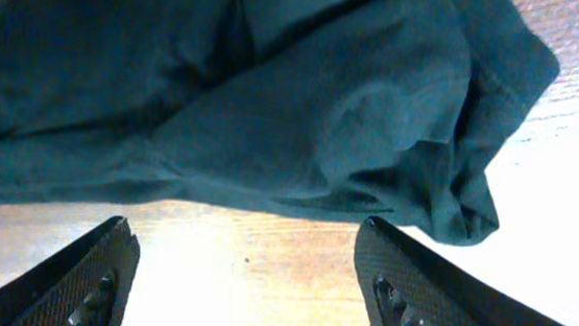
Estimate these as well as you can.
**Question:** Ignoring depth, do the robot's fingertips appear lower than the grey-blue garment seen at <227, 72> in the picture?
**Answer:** yes

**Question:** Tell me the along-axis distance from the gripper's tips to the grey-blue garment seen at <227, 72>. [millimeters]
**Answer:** around 101 millimeters

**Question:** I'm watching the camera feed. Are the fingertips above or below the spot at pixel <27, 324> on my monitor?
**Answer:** above

